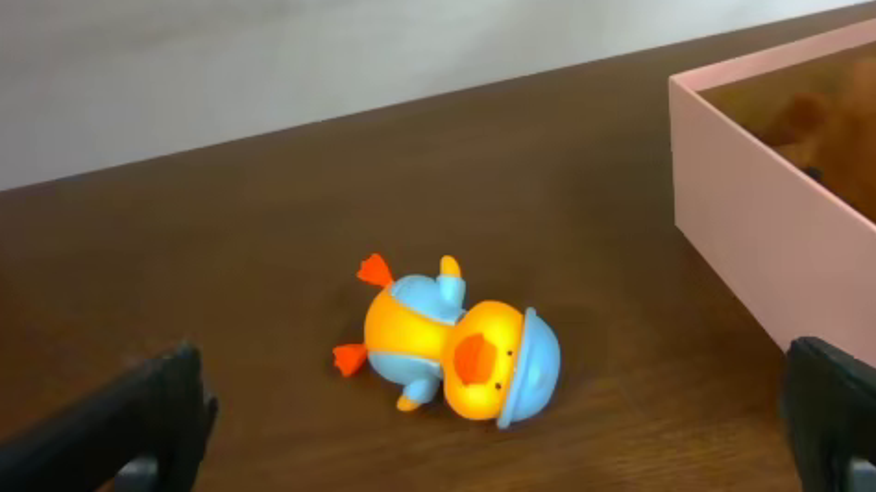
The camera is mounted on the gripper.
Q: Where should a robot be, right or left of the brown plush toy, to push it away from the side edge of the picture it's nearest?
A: right
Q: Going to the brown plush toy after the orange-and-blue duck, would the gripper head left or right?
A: right
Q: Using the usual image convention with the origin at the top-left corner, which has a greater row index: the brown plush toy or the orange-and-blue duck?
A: the orange-and-blue duck
